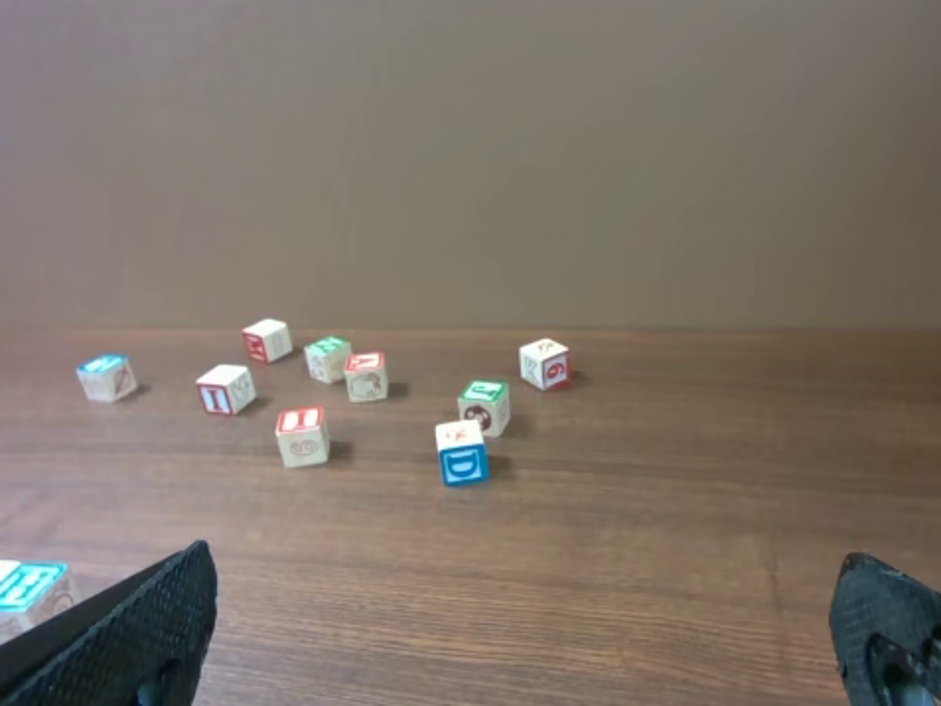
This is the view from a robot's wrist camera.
TCP to the cube near column 458, row 436 along tool axis ... 11.2 inches.
the cube near column 458, row 436 lateral side ... Left.
